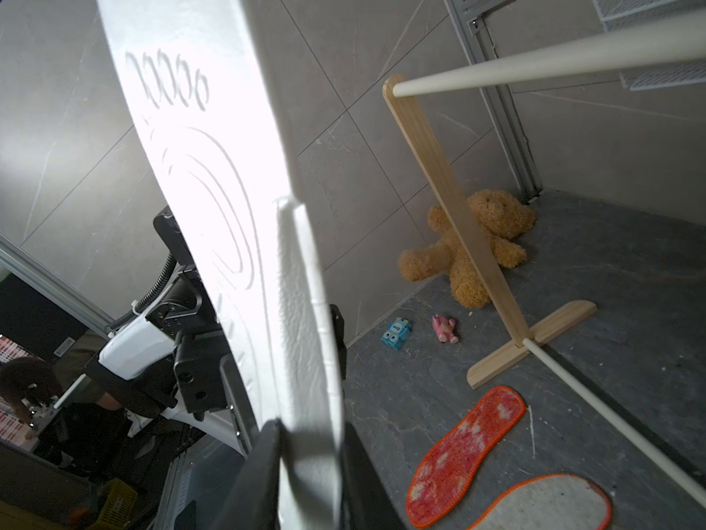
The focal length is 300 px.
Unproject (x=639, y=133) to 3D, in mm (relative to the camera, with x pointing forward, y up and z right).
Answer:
(547, 197, 453)

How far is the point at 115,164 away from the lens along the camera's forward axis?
0.558 m

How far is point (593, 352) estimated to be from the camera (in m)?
0.495

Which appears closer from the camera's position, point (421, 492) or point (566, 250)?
point (421, 492)

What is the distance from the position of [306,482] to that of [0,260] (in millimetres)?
857

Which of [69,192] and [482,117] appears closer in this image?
[69,192]

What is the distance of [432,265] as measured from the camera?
0.673m

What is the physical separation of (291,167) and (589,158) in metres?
0.772

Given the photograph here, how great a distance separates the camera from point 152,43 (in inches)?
2.98

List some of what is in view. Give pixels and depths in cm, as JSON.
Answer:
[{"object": "small blue toy block", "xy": [397, 332], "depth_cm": 71.8}, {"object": "white insole", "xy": [225, 184], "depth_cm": 8.1}]

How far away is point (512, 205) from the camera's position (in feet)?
2.331

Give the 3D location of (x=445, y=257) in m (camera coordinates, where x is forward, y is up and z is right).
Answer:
(0.690, 0.016, 0.197)

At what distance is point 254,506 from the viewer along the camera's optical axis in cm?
5.9

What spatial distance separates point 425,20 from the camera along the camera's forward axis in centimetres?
63.6

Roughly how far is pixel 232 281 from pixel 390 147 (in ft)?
2.202

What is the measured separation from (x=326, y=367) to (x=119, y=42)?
114mm

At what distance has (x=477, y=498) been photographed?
1.462 ft
